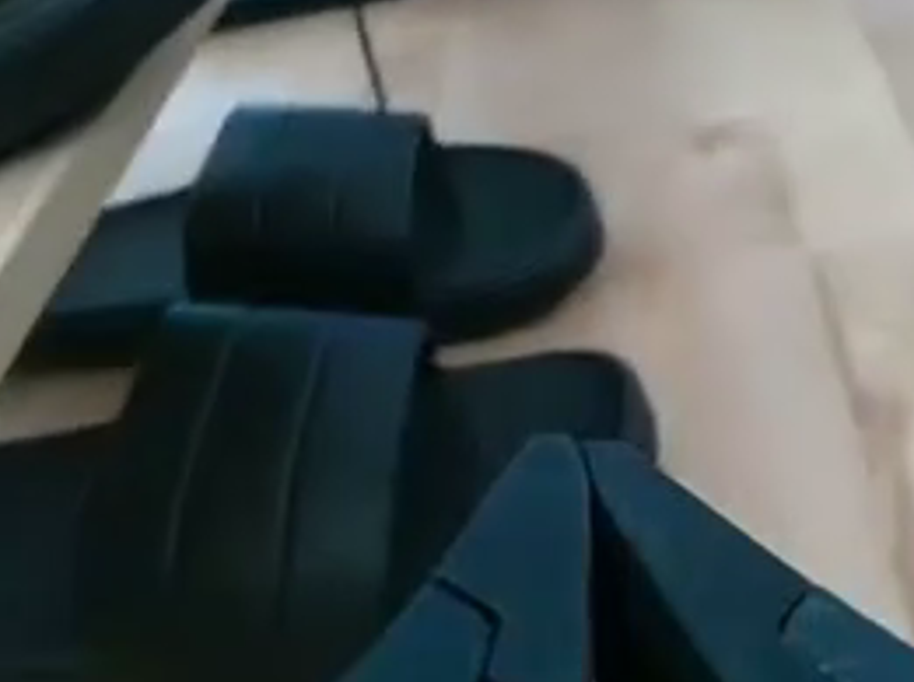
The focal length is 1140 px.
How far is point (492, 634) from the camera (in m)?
0.07
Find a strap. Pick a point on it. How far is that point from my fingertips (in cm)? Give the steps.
Where the fingertips would meet: pixel (584, 480), depth ≈ 11.0 cm
Strap: pixel (316, 194), depth ≈ 37.8 cm
Forward = object depth - fingertip depth = 37.8 - 11.0 = 26.8 cm
Right of the fingertips ≈ -6.4 cm
Down from the fingertips ≈ -4.8 cm
Straight-line distance = sqrt(forward^2 + right^2 + down^2) = sqrt(26.8^2 + (-6.4)^2 + (-4.8)^2) = 28.0 cm
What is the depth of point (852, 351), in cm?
34.0
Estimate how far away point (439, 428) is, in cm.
30.3
